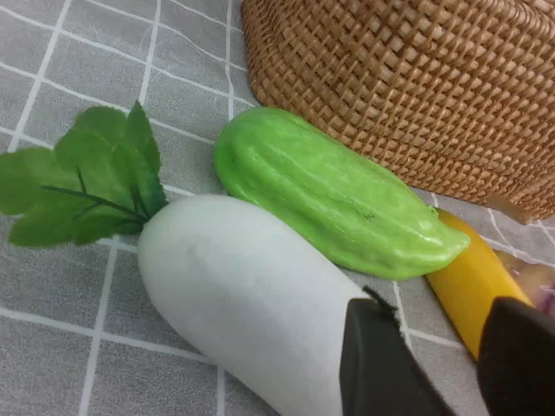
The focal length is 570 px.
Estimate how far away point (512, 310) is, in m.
0.107
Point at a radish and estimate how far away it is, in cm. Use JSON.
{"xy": [242, 290], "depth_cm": 19.1}
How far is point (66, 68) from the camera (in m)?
0.290
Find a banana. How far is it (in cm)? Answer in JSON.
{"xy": [469, 277], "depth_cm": 29.9}
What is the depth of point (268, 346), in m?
0.189
